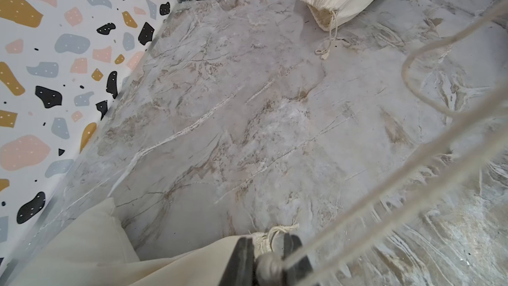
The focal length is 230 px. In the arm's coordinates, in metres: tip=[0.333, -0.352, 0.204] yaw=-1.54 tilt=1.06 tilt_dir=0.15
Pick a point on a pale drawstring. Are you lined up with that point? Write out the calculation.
Pale drawstring: pixel (323, 53)
Going straight down, the gripper lands at: (306, 269)
Offset right in the picture ≈ 0.056 m
Offset up in the picture ≈ 0.297 m
Picture right, in the arm's axes = (cos(yaw), sin(yaw)) = (cos(-1.54), sin(-1.54)) = (0.031, -1.000)
Picture up, in the arm's axes = (-sin(yaw), cos(yaw)) = (1.000, 0.031)
Move = offset right × picture right + offset up × picture up = 0.056 × (0.031, -1.000) + 0.297 × (1.000, 0.031) = (0.299, -0.047) m
New position = tip + move = (0.333, -0.352) + (0.299, -0.047) = (0.632, -0.399) m
Length of the move = √(0.299² + (-0.047)²) = 0.303 m
Lined up (within 0.02 m)? 0.303 ≥ 0.02, so no
